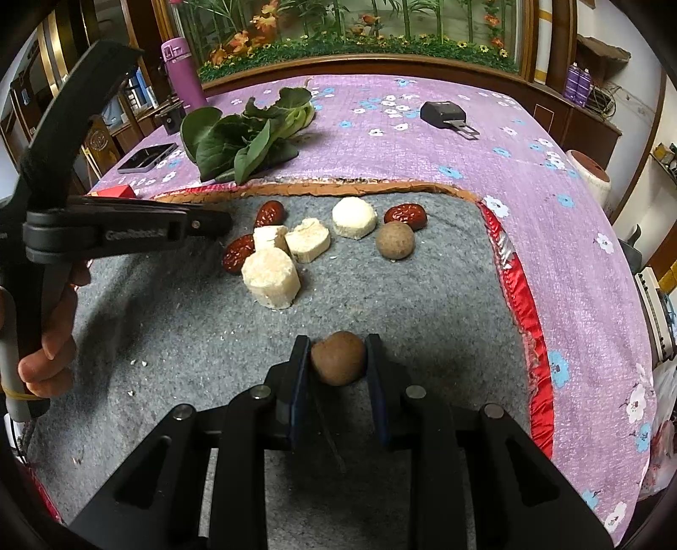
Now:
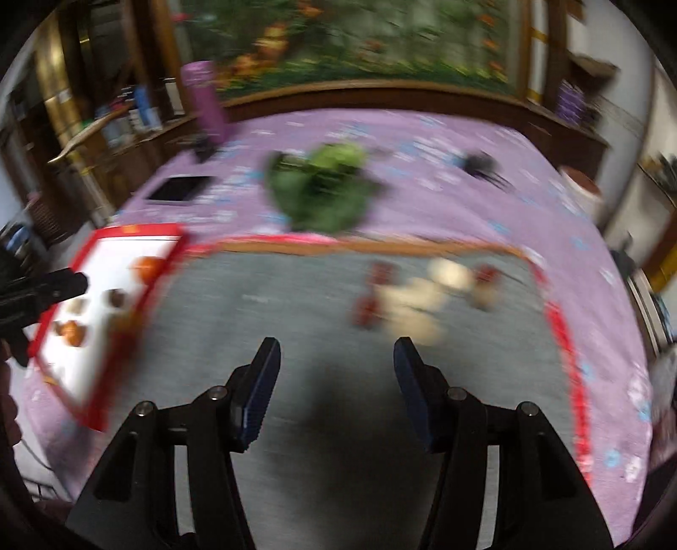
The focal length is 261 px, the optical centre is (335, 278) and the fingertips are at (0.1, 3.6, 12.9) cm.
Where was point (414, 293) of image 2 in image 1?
[301, 234]
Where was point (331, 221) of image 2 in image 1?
[243, 169]
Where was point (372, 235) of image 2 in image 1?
[279, 178]
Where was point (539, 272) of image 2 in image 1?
[494, 220]
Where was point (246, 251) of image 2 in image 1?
[165, 203]
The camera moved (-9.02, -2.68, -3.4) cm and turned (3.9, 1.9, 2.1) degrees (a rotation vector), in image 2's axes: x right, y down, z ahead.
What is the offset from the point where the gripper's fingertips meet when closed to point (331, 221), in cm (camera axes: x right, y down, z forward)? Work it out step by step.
In image 1: (243, 169)
Lens distortion: too large to triangulate
Depth: about 24.5 cm
Right of the camera = (x - centre x) * depth / focal length = (331 - 335) * 24.5 / 261 = -0.4 cm
Down from the camera = (y - centre y) * depth / focal length = (221 - 278) * 24.5 / 261 = -5.4 cm
Offset = (right, down, depth) - fingertips = (-0.4, -5.4, 24.5) - (0.1, 3.6, 12.9) = (-0.5, -9.0, 11.6) cm
Between the fingers? no
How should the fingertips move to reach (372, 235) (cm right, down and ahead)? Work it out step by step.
In image 1: (279, 178)
Lens distortion: small
With the camera's turn undone = (279, 178) rotated by (-3.9, -1.9, -2.1) degrees = (268, 199)
Disparity in x = 268 - 372 = -104 px
Pixels from centre = 268 - 335 = -67 px
Depth = (focal length * move right - pixels from centre * move ahead) / disparity = (261 * (-9.02) - (-67) * (-3.4)) / (-104) = (-2354.22 - 227.8) / (-104) = -2582.02 / (-104) = 24.8 cm
Right of the camera = (x - centre x) * depth / focal length = (372 - 335) * 24.8 / 261 = 3.5 cm
Down from the camera = (y - centre y) * depth / focal length = (235 - 278) * 24.8 / 261 = -4.1 cm
Offset = (right, down, depth) - fingertips = (3.5, -4.1, 24.8) - (0.1, 3.6, 12.9) = (3.4, -7.7, 11.9) cm
Between the fingers? no
